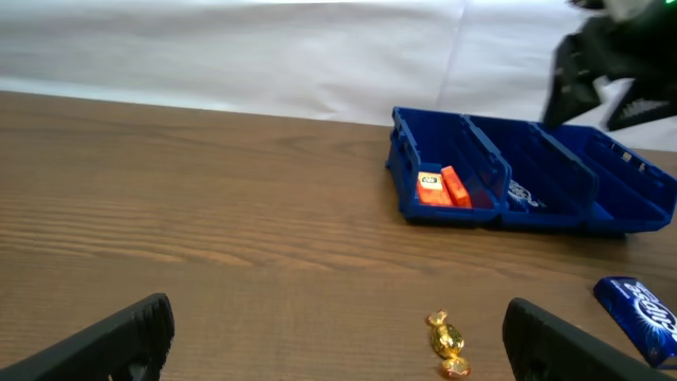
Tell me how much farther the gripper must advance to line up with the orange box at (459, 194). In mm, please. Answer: 297 mm forward.
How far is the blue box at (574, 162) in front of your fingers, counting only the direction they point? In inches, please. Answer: About 12.2 in, forward only.
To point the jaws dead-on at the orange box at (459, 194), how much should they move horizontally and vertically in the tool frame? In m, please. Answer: Go 0.143 m right and 0.109 m down.
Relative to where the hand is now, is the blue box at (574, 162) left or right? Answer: Going by the photo, right.
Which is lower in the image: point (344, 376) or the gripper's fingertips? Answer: In the image, point (344, 376) appears lower than the gripper's fingertips.
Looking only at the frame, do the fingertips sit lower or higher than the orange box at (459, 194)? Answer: The fingertips are lower in the frame.
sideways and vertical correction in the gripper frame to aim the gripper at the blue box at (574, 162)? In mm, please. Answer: Move the gripper 276 mm right and 72 mm down.
